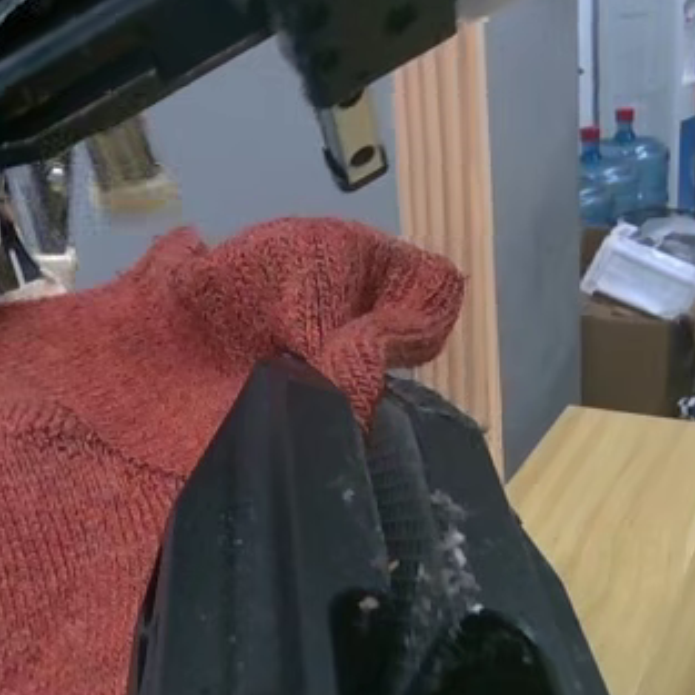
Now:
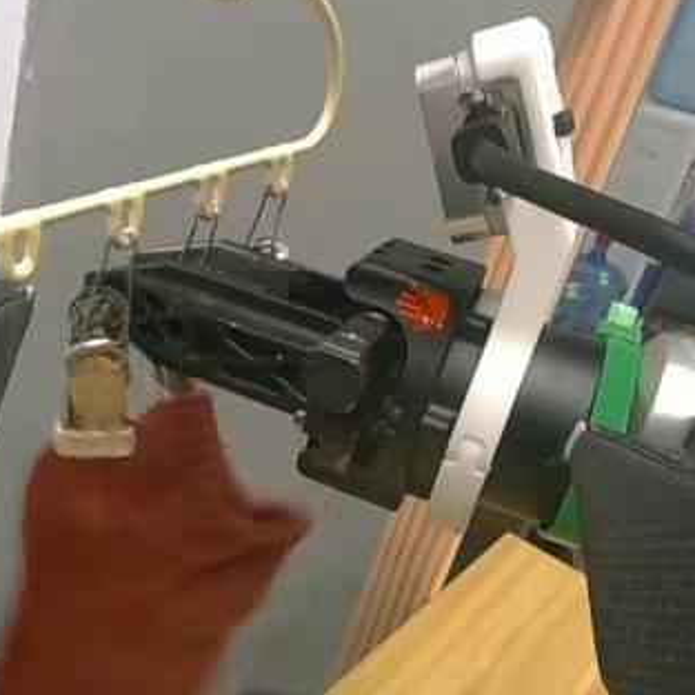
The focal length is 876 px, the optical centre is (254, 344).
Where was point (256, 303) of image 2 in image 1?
moved
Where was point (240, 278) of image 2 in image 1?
moved
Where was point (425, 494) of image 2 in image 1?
moved
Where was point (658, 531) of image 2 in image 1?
on the gripper
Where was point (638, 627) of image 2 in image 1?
on the gripper
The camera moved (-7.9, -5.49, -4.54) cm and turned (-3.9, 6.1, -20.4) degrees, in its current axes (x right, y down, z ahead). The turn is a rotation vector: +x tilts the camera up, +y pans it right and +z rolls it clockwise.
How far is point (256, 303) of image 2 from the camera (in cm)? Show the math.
Same point in image 1: it moved, so can't triangulate
Depth by eye ~ 20.9 cm
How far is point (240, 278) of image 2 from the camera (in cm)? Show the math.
Same point in image 1: it moved, so can't triangulate
Depth by eye ~ 21.7 cm
